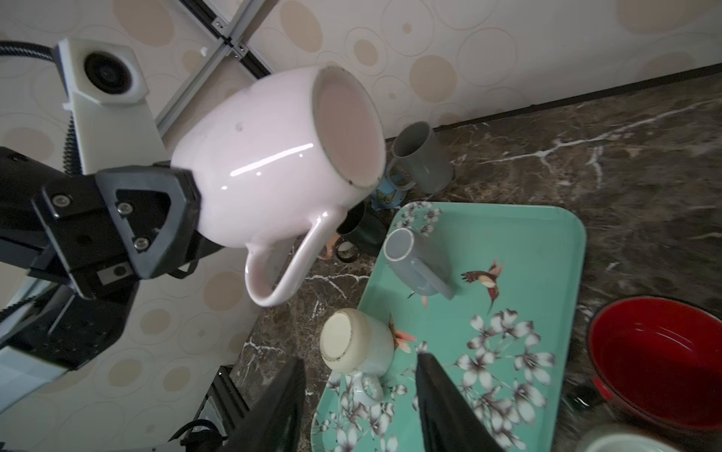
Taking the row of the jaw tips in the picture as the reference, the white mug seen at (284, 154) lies above it.
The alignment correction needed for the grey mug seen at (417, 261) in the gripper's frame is 8 centimetres right and 11 centimetres down.
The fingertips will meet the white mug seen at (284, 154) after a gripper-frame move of 3 centimetres left, 7 centimetres up and 4 centimetres forward.
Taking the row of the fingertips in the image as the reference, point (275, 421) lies below it.
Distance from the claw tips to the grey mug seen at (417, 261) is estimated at 27 centimetres.
